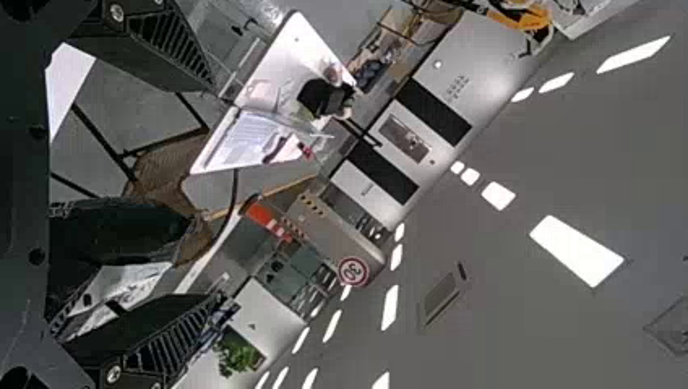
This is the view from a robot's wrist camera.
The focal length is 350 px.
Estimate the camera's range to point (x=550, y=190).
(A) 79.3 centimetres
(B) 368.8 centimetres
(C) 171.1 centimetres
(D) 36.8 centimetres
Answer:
(B) 368.8 centimetres
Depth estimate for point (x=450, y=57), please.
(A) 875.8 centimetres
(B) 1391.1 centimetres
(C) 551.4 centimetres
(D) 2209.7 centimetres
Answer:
(A) 875.8 centimetres
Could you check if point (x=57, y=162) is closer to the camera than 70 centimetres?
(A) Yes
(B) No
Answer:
(B) No
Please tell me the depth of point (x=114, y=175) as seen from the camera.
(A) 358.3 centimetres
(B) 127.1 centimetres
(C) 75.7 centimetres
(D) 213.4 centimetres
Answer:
(D) 213.4 centimetres
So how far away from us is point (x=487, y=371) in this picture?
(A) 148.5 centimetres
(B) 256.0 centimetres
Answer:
(B) 256.0 centimetres
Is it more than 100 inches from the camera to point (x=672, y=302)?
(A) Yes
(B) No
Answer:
(B) No
